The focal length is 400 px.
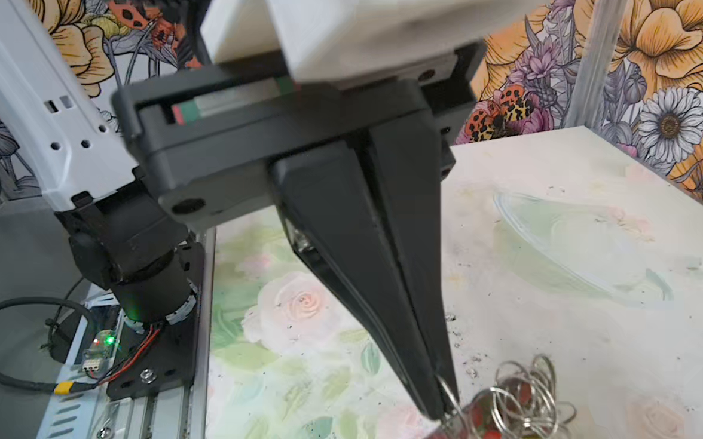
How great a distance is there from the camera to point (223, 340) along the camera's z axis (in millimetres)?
440

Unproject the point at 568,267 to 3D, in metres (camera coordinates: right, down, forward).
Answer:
(0.274, 0.058, 0.465)

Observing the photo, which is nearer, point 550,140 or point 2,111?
point 2,111

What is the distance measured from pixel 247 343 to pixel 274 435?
0.105 meters

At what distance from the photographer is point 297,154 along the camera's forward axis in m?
0.107

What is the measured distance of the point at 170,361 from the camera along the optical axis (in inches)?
16.37

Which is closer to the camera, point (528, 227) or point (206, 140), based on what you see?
point (206, 140)

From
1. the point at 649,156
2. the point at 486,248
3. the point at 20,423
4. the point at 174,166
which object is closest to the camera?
the point at 174,166

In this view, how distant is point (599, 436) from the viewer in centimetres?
30.4

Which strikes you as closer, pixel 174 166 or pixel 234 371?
pixel 174 166

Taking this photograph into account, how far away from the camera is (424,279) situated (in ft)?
0.368

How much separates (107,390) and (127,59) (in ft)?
1.430

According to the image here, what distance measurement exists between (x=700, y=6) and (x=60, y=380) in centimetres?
92.9

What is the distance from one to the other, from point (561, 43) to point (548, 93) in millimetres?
90

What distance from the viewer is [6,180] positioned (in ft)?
2.264

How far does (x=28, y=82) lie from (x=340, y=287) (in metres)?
0.318

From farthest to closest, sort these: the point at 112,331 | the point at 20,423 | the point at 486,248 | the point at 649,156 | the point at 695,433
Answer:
the point at 649,156, the point at 486,248, the point at 112,331, the point at 20,423, the point at 695,433

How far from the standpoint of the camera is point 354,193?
108mm

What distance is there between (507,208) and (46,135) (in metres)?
0.508

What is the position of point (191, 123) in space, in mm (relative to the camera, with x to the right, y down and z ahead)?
(-37, -21, 106)

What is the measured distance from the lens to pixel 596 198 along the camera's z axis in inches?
22.60

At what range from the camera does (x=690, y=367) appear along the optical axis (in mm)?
341

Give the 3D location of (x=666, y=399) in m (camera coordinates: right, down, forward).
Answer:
(0.295, 0.158, 0.321)
